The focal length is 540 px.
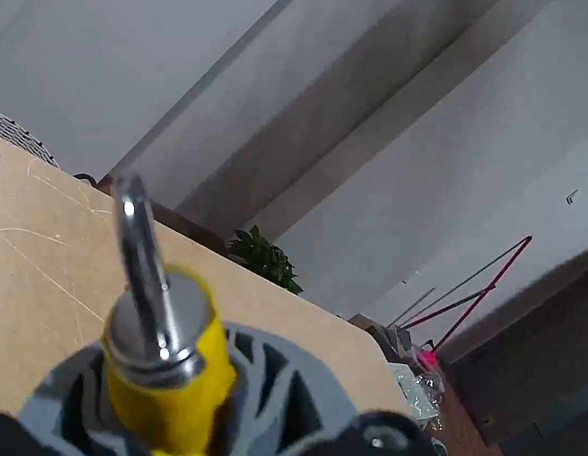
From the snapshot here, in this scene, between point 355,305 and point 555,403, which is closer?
point 355,305

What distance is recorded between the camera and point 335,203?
2.216 meters

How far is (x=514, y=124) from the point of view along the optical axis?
2.278 meters

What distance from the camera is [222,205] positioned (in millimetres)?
2274

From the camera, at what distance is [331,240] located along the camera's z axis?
238.3 cm

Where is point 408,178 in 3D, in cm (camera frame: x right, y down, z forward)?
(48.3, -19.7, 227.3)

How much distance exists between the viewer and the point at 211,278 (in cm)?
42.3

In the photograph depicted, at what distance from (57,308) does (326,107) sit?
192.0 cm

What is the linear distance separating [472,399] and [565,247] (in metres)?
1.268

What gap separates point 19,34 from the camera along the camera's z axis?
128.7 cm

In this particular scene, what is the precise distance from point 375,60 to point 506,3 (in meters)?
0.542

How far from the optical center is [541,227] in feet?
11.268

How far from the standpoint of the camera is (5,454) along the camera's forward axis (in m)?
0.068

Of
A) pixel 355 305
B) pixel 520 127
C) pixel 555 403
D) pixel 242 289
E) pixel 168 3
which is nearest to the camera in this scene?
pixel 242 289

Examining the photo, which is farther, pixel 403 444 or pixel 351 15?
pixel 351 15

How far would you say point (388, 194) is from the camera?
7.529 ft

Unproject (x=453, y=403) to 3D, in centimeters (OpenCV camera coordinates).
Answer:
(110.5, 120.0, 382.3)

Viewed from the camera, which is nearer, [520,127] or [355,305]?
[520,127]

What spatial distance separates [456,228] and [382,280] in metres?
0.432

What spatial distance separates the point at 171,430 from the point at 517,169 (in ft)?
8.702

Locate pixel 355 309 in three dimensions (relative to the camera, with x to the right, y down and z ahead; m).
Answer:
(0.324, 0.423, 2.850)

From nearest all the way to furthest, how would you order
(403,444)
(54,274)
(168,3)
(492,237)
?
(403,444) → (54,274) → (168,3) → (492,237)

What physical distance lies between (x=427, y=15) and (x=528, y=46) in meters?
0.393
